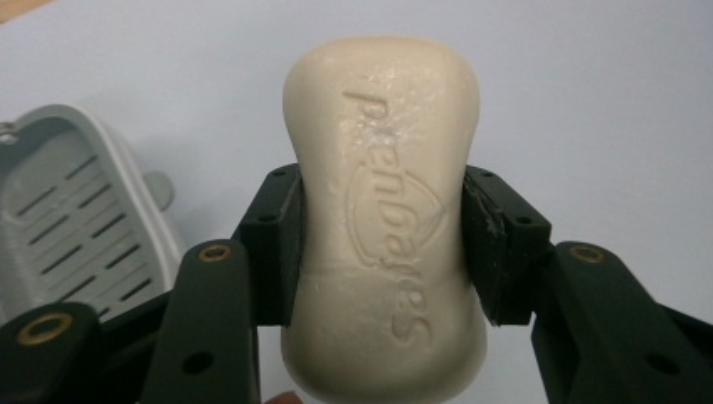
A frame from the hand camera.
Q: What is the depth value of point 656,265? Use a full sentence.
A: The distance between the lens and point 656,265 is 209mm.
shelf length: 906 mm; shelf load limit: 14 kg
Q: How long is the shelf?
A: 906 mm
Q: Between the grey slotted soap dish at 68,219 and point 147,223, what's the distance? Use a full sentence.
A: Between the grey slotted soap dish at 68,219 and point 147,223, the distance is 51mm.
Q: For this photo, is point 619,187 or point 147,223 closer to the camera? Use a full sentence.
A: In the comparison between point 619,187 and point 147,223, the closer to the camera is point 147,223.
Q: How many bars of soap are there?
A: There is one bar of soap.
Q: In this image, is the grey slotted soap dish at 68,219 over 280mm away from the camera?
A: no
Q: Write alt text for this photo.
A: A robot gripper holds a pale, embossed bar of soap above a white surface, with a grey slotted dish to the left.
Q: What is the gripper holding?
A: A cream-coloured bar of soap
